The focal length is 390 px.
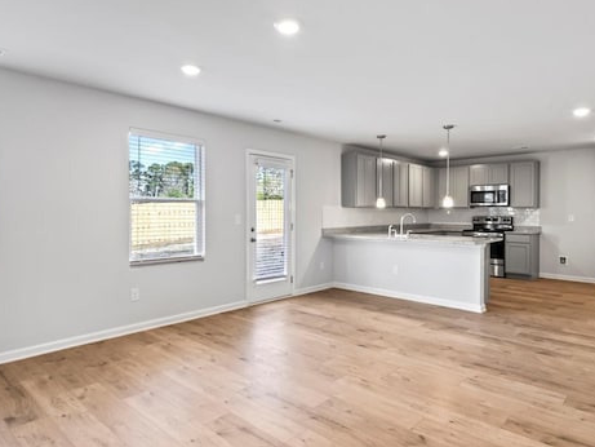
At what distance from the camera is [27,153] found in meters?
3.45

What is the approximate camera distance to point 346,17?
95.4 inches

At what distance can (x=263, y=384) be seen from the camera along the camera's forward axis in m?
3.03

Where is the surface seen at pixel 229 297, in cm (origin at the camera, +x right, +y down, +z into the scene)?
(-90, 96, 519)

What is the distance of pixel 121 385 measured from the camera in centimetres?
300

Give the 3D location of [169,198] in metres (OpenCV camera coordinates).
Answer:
(-1.47, -0.30, 4.53)

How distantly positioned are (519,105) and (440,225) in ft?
17.2

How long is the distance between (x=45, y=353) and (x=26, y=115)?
214 centimetres

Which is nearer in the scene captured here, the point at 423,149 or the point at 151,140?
the point at 151,140

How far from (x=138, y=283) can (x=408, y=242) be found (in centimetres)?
369

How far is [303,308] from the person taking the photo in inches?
211

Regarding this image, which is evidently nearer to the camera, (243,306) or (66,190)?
(66,190)

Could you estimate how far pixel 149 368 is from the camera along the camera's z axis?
10.8 ft

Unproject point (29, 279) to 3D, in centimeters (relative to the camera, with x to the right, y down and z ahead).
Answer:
(-238, 49, 350)

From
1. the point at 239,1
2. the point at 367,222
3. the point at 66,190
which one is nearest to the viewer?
the point at 239,1

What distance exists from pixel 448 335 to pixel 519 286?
3.63 meters

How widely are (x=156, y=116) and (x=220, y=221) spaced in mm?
1466

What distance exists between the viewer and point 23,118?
3423mm

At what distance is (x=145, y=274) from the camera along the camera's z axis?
171 inches

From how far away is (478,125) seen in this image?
18.0ft

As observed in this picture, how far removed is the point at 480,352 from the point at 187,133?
3.87 m

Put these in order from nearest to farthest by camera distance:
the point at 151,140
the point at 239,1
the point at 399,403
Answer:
the point at 239,1, the point at 399,403, the point at 151,140

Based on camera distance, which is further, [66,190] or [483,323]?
[483,323]
